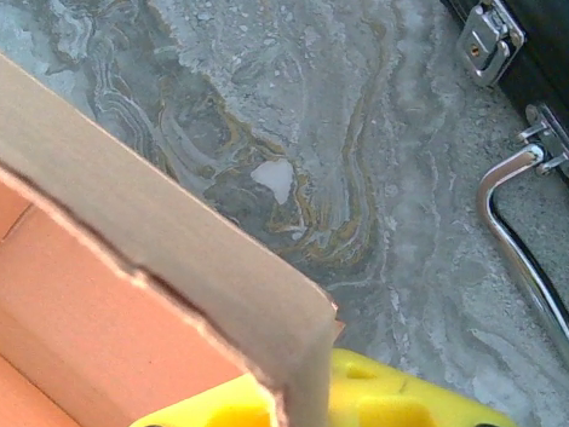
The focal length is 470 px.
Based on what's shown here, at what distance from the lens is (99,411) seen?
20.0cm

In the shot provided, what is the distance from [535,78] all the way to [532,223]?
2.54 inches

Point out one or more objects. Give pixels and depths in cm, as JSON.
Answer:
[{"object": "latch", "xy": [486, 35], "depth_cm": 18.0}]

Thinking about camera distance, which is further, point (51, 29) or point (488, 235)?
point (51, 29)

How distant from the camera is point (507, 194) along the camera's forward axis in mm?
205

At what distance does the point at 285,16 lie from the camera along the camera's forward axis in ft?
0.785

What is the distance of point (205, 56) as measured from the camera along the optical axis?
0.789ft

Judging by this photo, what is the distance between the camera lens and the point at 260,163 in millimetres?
225

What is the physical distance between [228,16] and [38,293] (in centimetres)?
16.0

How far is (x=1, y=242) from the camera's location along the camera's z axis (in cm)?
21.7

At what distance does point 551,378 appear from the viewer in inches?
7.43

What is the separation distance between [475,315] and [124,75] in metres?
0.205

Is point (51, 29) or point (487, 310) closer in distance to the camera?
point (487, 310)

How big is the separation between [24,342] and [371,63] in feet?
0.656

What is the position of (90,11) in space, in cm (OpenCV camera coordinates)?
(-10.4, -10.9, 25.5)

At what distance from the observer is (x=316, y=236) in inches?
8.43

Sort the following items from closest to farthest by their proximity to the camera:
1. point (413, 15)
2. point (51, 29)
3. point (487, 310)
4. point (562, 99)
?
point (562, 99)
point (487, 310)
point (413, 15)
point (51, 29)

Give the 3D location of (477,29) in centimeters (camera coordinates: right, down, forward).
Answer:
(7.8, -7.4, 18.3)
